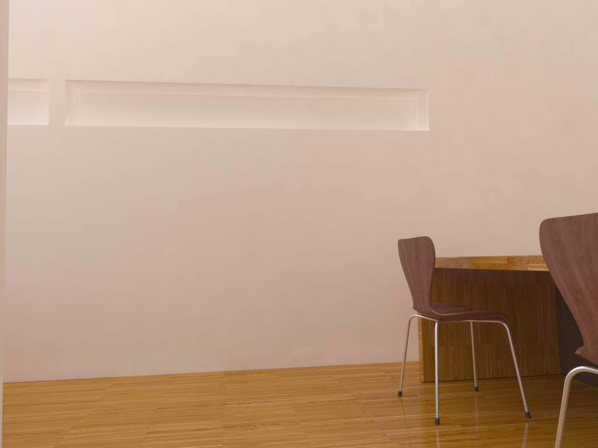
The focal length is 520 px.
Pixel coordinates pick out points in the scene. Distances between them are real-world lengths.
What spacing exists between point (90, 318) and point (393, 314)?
170 centimetres

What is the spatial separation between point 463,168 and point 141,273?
6.59ft

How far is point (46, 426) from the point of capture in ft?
6.47

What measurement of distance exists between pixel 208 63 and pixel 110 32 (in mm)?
569

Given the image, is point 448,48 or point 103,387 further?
point 448,48

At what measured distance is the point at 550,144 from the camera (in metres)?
3.27

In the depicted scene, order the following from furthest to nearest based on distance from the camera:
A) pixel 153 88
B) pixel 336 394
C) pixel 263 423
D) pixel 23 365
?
pixel 153 88
pixel 23 365
pixel 336 394
pixel 263 423

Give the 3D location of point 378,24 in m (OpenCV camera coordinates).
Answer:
(0.49, -1.22, 3.17)

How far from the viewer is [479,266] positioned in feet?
6.40

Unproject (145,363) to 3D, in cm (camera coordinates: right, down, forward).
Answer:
(-84, 77, 283)

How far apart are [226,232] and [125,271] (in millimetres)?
589

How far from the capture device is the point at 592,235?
3.34ft

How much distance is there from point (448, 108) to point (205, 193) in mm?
1574

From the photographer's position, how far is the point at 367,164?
3.09 m

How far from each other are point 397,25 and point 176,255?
193cm

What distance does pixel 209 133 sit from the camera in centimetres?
297

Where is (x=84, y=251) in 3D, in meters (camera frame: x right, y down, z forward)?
(-1.17, 0.15, 2.83)

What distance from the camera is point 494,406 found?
2.09m

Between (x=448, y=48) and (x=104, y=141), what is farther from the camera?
(x=448, y=48)

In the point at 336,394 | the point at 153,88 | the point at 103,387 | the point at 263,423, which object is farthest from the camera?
the point at 153,88

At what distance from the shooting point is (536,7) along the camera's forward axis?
3.33 meters

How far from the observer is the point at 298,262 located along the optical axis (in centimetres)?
299

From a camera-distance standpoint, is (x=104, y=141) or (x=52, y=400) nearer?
(x=52, y=400)
